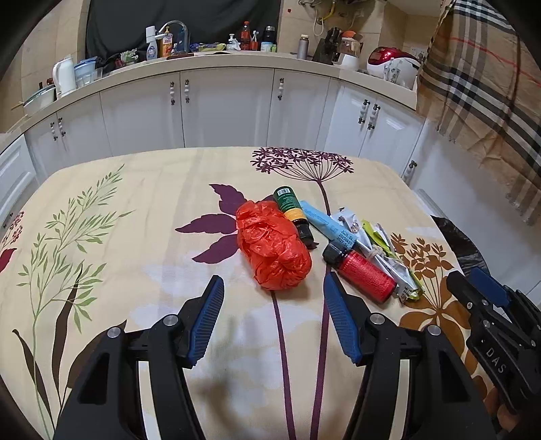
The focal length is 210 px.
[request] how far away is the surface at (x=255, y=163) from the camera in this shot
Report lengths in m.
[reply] 0.293
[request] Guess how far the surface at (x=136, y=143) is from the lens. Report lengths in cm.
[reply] 83.7
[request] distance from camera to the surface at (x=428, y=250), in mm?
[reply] 204
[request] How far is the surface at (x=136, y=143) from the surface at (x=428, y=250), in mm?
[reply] 1197
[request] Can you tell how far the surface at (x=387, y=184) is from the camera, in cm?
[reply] 29.8
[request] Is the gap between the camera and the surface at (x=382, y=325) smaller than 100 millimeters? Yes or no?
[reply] Yes
